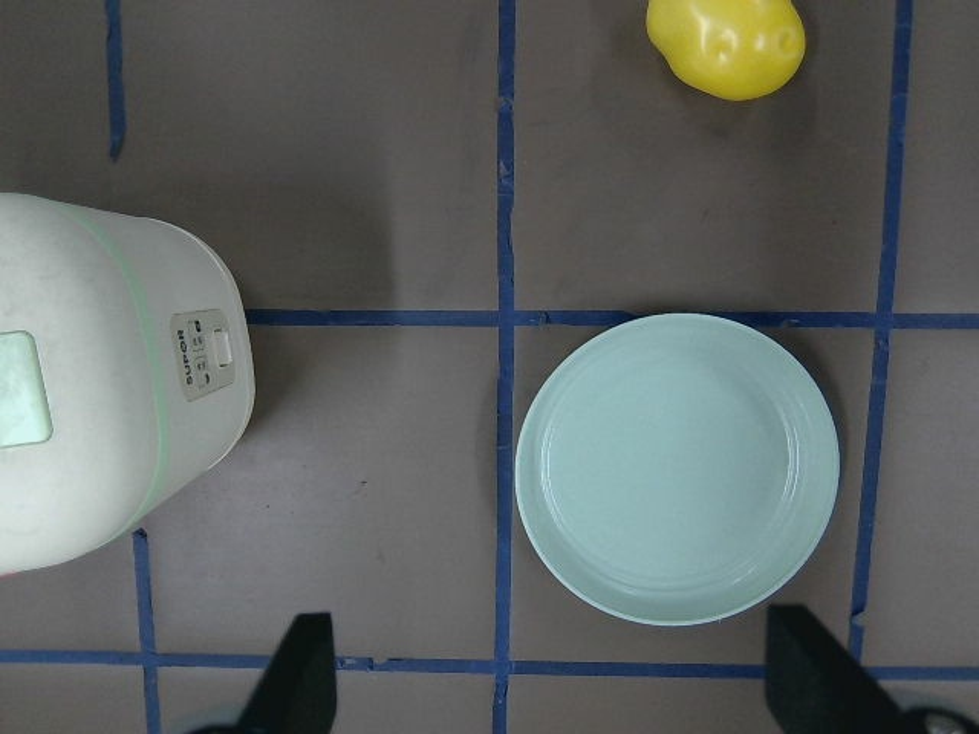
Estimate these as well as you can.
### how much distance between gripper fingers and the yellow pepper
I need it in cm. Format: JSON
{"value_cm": 34.9}

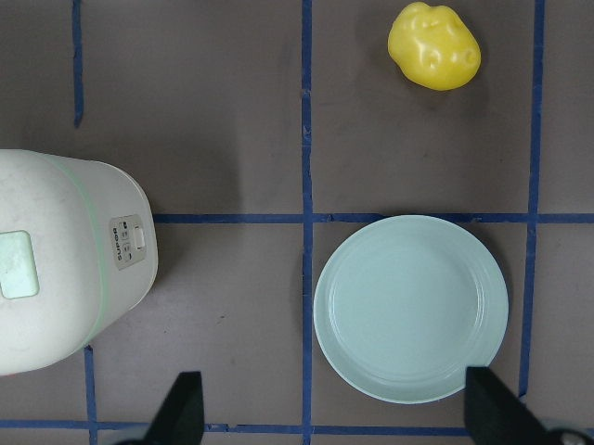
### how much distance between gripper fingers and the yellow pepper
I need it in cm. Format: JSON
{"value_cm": 34.9}

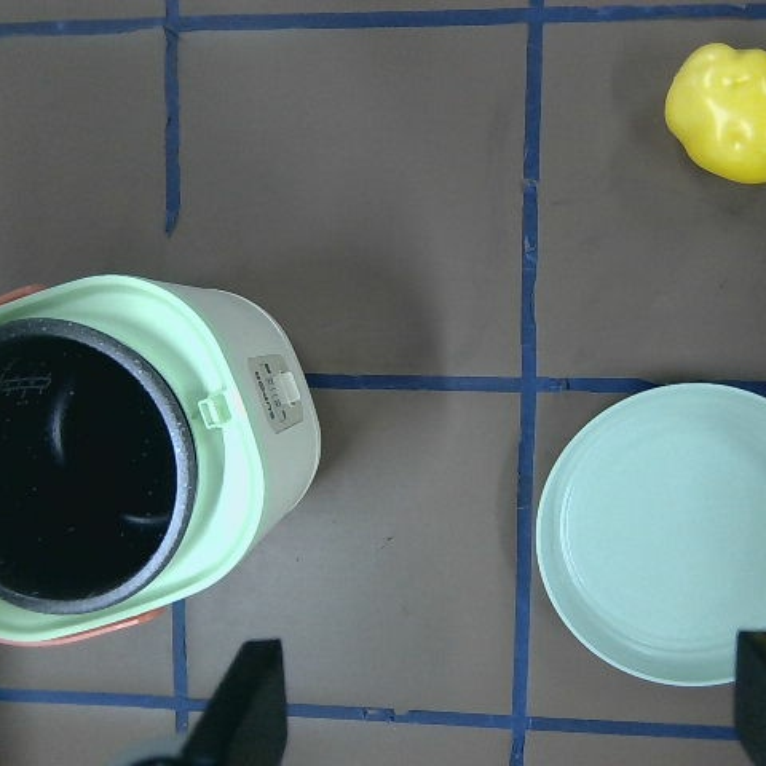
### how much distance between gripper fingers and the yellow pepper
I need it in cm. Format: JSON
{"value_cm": 38.1}

